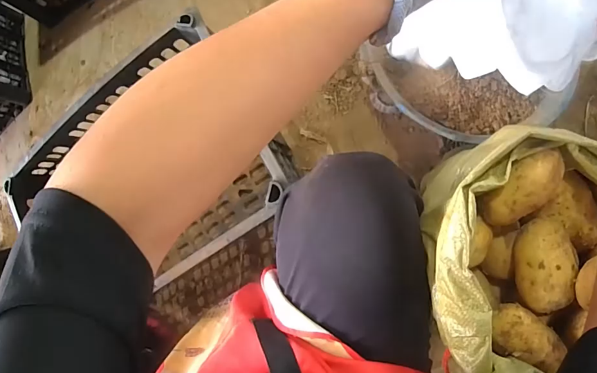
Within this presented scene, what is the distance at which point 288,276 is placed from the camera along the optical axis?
43.9 centimetres

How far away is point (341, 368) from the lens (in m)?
0.39

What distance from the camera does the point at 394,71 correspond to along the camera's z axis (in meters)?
0.65

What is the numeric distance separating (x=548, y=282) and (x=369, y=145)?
503 mm

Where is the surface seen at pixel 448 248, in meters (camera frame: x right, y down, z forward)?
(0.135, 0.056, 0.338)

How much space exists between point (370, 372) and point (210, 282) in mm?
509

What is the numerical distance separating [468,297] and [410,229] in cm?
8.9

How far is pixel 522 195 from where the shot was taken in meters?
0.33

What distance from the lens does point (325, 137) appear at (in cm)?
79.1

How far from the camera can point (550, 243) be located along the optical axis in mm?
338

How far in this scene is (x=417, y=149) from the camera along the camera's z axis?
772mm

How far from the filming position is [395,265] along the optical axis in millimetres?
366

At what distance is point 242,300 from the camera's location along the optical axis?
54.5 cm

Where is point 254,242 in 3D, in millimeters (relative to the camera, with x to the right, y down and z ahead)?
(-92, 112, 803)

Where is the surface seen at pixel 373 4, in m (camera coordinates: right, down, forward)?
(0.039, -0.109, 0.216)
